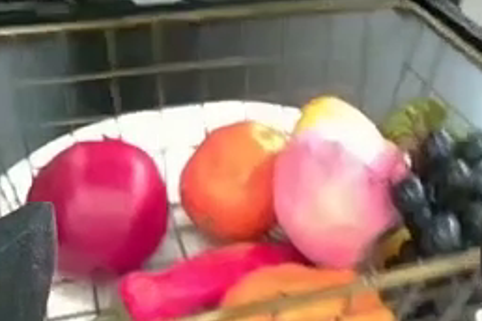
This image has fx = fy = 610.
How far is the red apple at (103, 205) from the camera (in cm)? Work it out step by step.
Physical size ≈ 7.7 cm
Edge pixels: (73, 142), (133, 269)
Size in pixels = √((133 − 73)² + (269 − 142)²) = 140 px
Distance from the camera = focal length × physical size ÷ size in pixels = 610 × 7.7 ÷ 140 = 33.5 cm
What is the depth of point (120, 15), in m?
0.622
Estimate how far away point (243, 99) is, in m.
0.525
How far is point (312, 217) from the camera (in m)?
0.299
